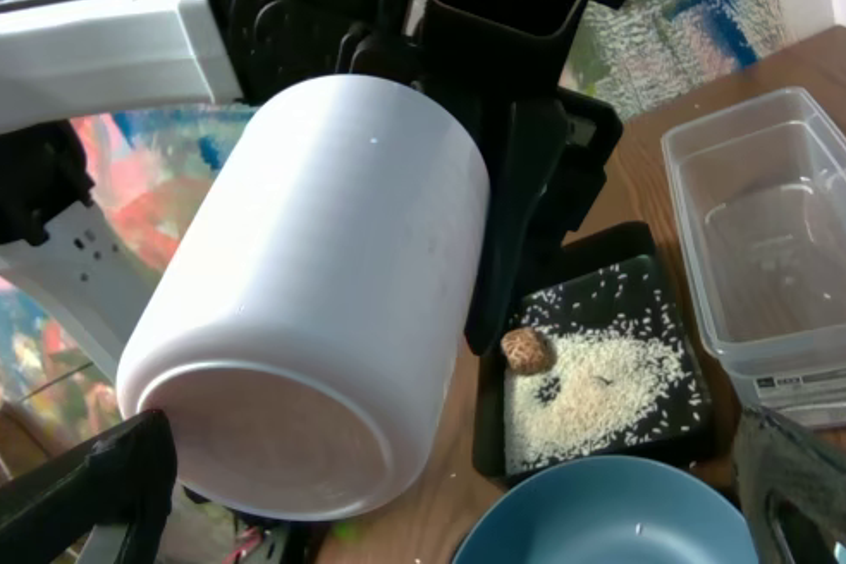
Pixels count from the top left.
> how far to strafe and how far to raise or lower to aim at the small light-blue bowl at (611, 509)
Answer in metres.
Needs 0.107 m right and 0.244 m down to point at the small light-blue bowl at (611, 509).
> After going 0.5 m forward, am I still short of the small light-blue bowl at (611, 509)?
nope
